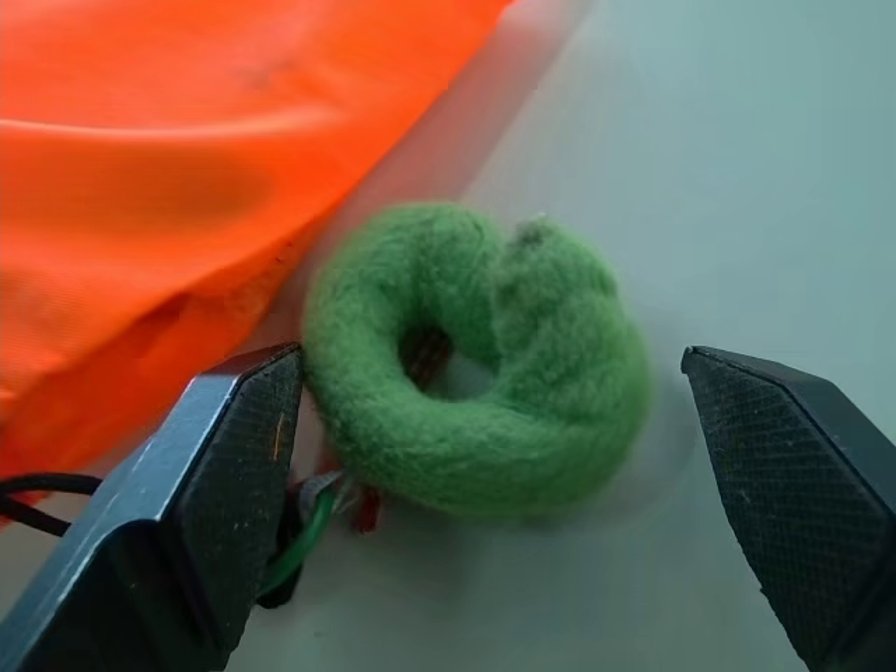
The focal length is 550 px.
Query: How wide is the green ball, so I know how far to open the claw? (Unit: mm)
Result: 56
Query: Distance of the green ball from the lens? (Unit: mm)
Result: 86
